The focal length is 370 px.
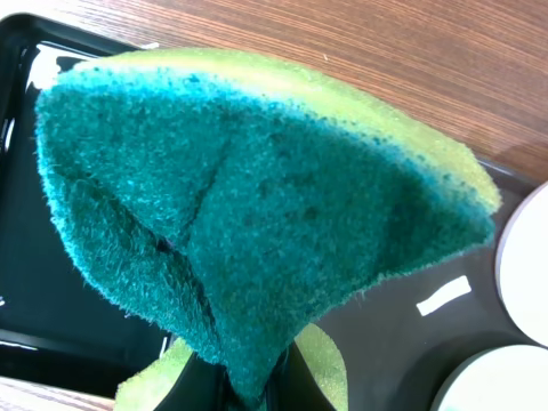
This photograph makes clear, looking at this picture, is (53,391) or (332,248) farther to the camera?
(53,391)

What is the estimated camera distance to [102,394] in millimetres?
288

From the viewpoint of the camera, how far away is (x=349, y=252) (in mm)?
61

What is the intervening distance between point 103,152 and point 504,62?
415 millimetres

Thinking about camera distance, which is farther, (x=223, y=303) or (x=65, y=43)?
(x=65, y=43)

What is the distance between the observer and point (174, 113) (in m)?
0.05

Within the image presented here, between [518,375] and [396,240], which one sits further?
[518,375]

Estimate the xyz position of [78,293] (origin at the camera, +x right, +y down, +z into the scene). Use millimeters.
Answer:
(-169, 76, 308)

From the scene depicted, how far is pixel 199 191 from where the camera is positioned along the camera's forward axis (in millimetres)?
60

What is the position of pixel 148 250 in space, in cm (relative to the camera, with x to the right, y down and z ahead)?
(-2.2, 0.8, 6.5)

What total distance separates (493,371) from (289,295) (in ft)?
1.30

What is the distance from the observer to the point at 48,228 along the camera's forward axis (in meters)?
0.30

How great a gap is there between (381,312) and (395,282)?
31mm

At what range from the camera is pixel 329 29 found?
33.5 cm

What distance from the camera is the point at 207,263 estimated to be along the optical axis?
0.06 meters

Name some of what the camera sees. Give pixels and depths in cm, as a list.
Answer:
- glossy black tray (9, 298): 29.9 cm
- green sponge (249, 217): 5.9 cm

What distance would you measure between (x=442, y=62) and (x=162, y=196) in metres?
0.37

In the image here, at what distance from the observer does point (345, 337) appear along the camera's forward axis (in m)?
0.35
